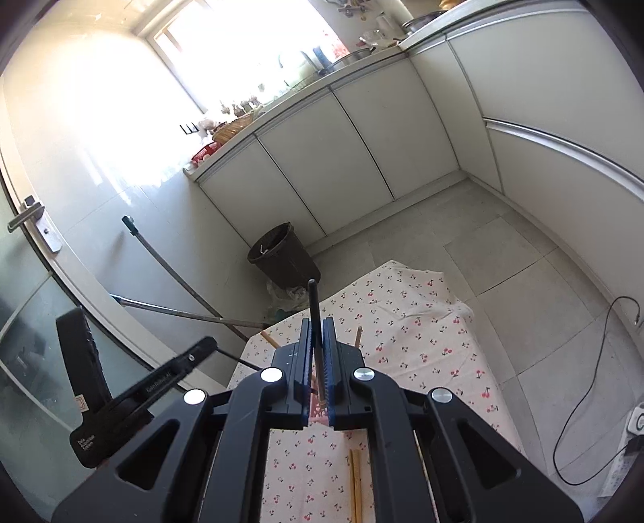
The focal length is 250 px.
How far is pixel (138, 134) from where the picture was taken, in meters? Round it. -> 0.83
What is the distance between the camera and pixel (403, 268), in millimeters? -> 573
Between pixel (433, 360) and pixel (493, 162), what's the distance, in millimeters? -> 799
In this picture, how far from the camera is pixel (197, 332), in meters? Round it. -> 0.79
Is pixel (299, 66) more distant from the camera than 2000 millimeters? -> no
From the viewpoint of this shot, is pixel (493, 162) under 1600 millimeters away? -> yes
